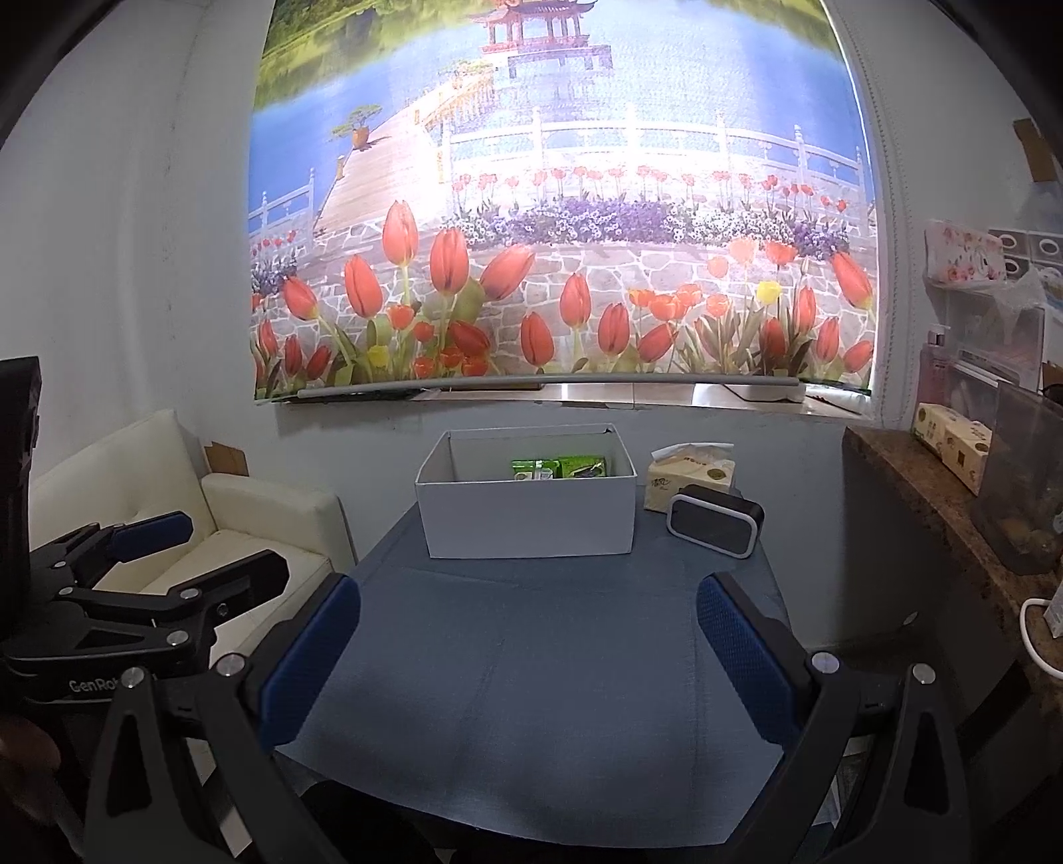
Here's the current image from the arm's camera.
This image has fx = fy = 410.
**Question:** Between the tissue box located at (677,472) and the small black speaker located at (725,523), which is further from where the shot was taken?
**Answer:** The tissue box.

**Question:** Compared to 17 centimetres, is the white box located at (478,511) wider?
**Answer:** Yes.

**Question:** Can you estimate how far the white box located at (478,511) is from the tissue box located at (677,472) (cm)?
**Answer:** Around 30.2 centimetres.

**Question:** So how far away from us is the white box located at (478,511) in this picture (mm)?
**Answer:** Around 519 millimetres.

